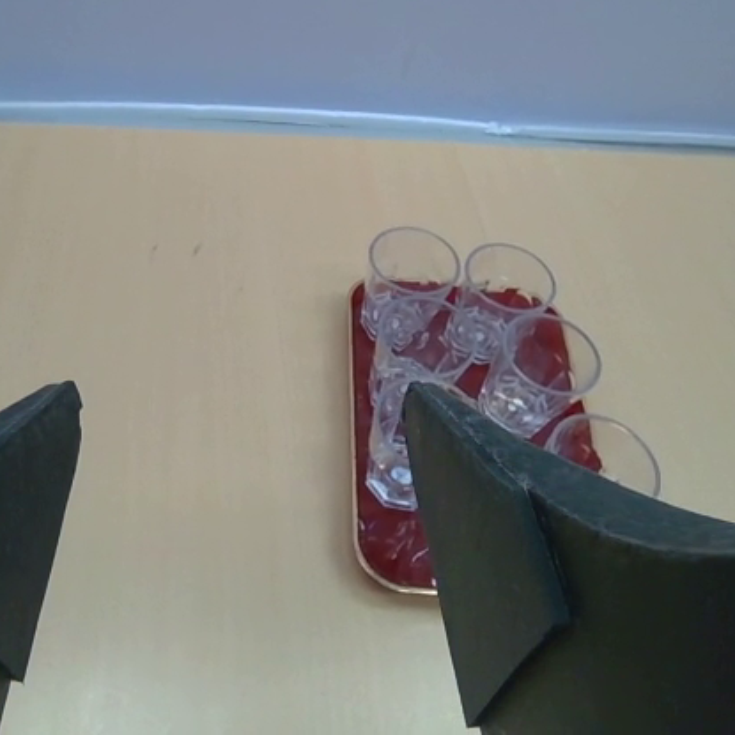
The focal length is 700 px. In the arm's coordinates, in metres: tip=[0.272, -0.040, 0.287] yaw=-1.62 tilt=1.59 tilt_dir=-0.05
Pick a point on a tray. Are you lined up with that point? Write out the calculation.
Tray: pixel (392, 549)
Where the gripper would land if lowered straight down: (213, 690)
Offset right in the picture ≈ 0.102 m
Offset up in the picture ≈ 0.076 m
Picture right, in the arm's axes = (cos(yaw), sin(yaw)) = (cos(-1.62), sin(-1.62)) = (-0.049, -0.999)
Picture up, in the arm's axes = (-sin(yaw), cos(yaw)) = (0.999, -0.049)
Move = offset right × picture right + offset up × picture up = 0.102 × (-0.049, -0.999) + 0.076 × (0.999, -0.049) = (0.071, -0.106) m
New position = tip + move = (0.272, -0.040) + (0.071, -0.106) = (0.343, -0.146) m
Length of the move = √(0.071² + (-0.106)²) = 0.128 m
Lined up (within 0.02 m)? 0.128 ≥ 0.02, so no
